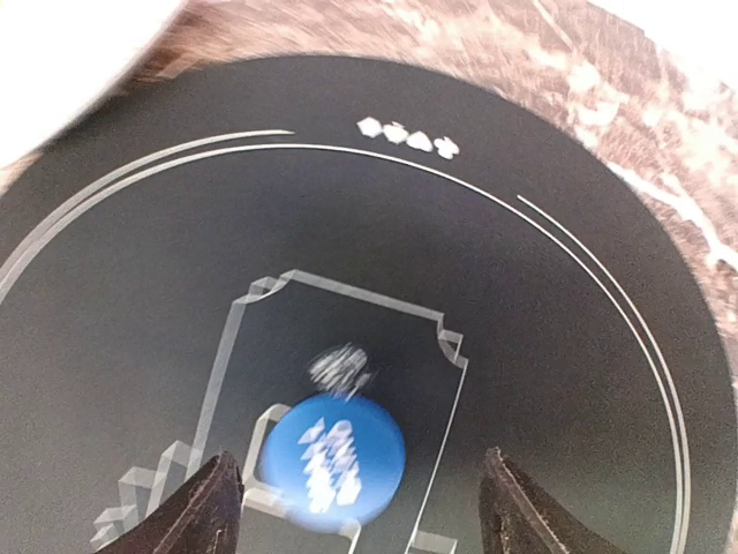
Looking down the gripper's axis, how far ahead of the tips is the blue button @ (334,453)?
1.1 inches

Does the hand's line of travel pass the blue button @ (334,453) at a distance of 2 inches or less? (Y/N)
Y

